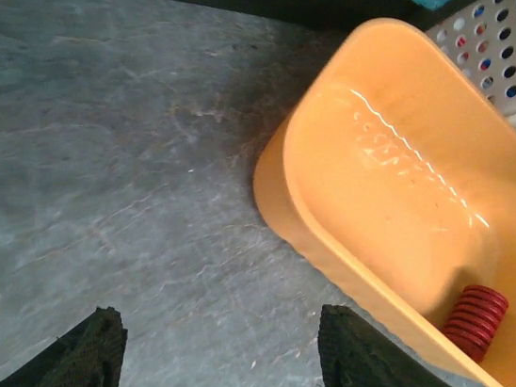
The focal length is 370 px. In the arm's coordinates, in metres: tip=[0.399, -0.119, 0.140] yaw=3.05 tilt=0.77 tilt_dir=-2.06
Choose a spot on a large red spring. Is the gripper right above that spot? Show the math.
Large red spring: at (473, 323)
Where the gripper would land: (150, 323)
Error right in the image ~ 0.228 m
Error up in the image ~ -0.004 m
Image right, in the arm's axes = (cos(yaw), sin(yaw)) = (cos(3.05), sin(3.05)) = (-0.996, 0.091)
Image up, in the arm's axes = (-sin(yaw), cos(yaw)) = (-0.091, -0.996)
Move = error right * image right + error up * image up = 0.228 * (-0.996, 0.091) + (-0.004) * (-0.091, -0.996) = (-0.227, 0.025) m
New position = tip + move = (0.399, -0.119) + (-0.227, 0.025) = (0.172, -0.094) m
Distance to move = sqrt((-0.227)**2 + 0.025**2) = 0.228 m
Lined up (within 0.02 m)? 0.228 >= 0.02, so no
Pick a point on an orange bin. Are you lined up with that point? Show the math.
Orange bin: at (386, 179)
Where the gripper would land: (150, 323)
Error right in the image ~ 0.181 m
Error up in the image ~ 0.107 m
Image right, in the arm's axes = (cos(yaw), sin(yaw)) = (cos(3.05), sin(3.05)) = (-0.996, 0.091)
Image up, in the arm's axes = (-sin(yaw), cos(yaw)) = (-0.091, -0.996)
Move = error right * image right + error up * image up = 0.181 * (-0.996, 0.091) + 0.107 * (-0.091, -0.996) = (-0.190, -0.090) m
New position = tip + move = (0.399, -0.119) + (-0.190, -0.090) = (0.209, -0.209) m
Distance to move = sqrt((-0.190)**2 + (-0.090)**2) = 0.210 m
Lined up (within 0.02 m)? 0.210 >= 0.02, so no
